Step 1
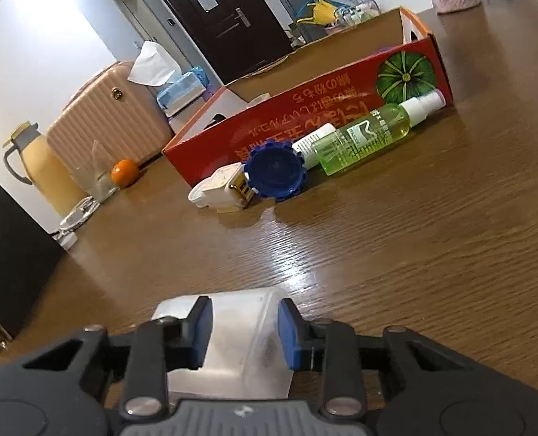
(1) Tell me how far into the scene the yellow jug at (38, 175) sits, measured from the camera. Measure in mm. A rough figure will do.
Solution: 768 mm.
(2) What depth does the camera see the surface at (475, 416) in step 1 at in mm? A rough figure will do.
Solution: 46 mm.
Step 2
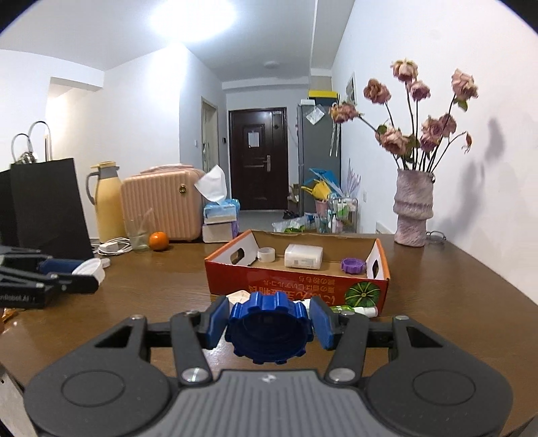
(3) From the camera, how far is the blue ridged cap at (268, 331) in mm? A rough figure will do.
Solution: 130 mm.
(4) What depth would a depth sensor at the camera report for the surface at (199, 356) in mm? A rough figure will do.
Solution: 65 mm.
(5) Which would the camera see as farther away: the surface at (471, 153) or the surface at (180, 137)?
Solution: The surface at (180, 137).
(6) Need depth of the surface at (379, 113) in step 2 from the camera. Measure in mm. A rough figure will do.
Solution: 1440 mm.
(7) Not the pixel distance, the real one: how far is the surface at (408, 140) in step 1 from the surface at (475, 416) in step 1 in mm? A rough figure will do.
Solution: 262 mm.
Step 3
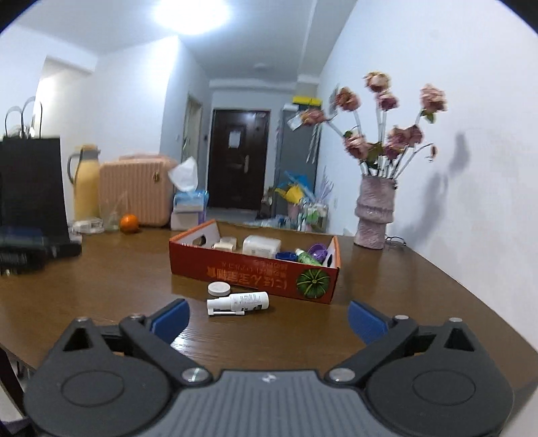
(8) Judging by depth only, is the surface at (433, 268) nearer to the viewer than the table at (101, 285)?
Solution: No.
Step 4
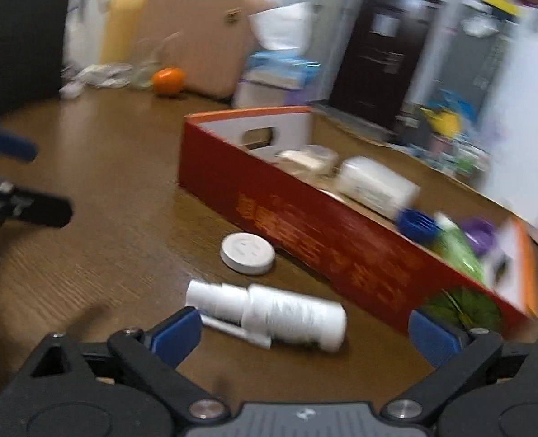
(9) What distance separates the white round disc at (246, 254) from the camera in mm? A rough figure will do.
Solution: 254 mm.
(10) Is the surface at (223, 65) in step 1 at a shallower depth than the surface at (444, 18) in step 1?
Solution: No.
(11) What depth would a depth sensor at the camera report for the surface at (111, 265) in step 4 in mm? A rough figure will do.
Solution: 221 mm.
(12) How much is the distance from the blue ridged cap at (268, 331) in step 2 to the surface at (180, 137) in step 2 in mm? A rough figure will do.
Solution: 3149 mm.
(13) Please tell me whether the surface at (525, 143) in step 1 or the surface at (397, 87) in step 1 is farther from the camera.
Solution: The surface at (397, 87) in step 1.
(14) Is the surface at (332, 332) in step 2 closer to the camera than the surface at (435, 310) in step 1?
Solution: Yes.
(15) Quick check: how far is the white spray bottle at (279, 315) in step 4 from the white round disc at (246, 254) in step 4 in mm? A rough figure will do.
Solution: 74 mm.
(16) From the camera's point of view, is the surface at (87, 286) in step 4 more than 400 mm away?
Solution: No.
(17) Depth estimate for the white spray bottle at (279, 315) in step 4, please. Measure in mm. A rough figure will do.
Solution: 189 mm.
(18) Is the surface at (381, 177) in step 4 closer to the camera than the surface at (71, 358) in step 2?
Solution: No.
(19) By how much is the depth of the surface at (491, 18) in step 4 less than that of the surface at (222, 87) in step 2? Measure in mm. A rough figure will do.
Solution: 2155 mm.
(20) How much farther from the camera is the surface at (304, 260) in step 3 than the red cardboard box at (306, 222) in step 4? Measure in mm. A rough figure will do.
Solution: 313 mm.
